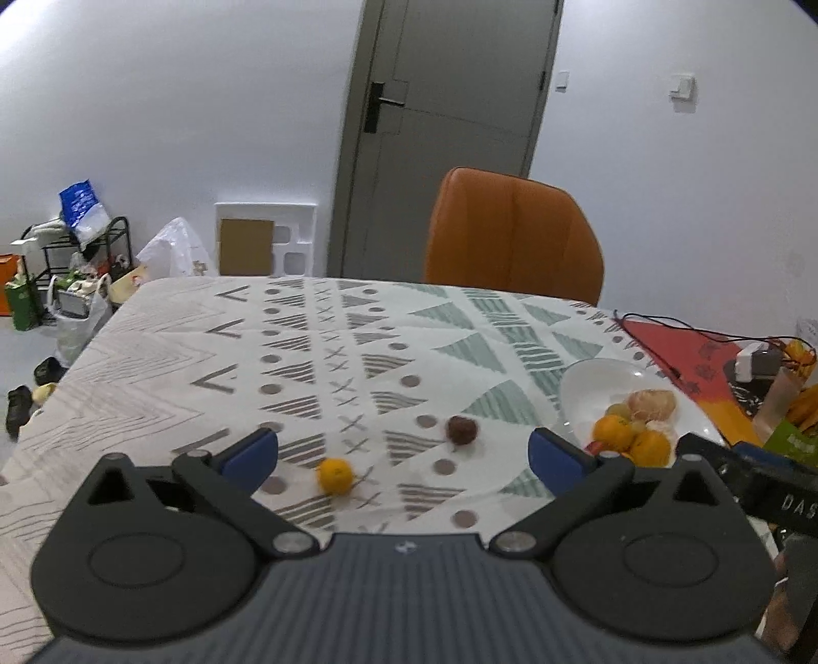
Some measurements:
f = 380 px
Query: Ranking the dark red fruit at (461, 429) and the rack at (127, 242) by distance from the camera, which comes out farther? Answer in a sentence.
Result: Ranking the dark red fruit at (461, 429) and the rack at (127, 242) by depth, the farther comes out as the rack.
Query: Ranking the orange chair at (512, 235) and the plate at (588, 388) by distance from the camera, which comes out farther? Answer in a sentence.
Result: Ranking the orange chair at (512, 235) and the plate at (588, 388) by depth, the farther comes out as the orange chair.
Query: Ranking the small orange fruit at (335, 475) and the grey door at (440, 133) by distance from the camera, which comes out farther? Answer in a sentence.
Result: Ranking the small orange fruit at (335, 475) and the grey door at (440, 133) by depth, the farther comes out as the grey door.
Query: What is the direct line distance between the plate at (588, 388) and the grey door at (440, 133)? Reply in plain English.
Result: Straight-line distance, the plate at (588, 388) to the grey door at (440, 133): 59 in.
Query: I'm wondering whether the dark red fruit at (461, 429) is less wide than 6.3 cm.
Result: yep
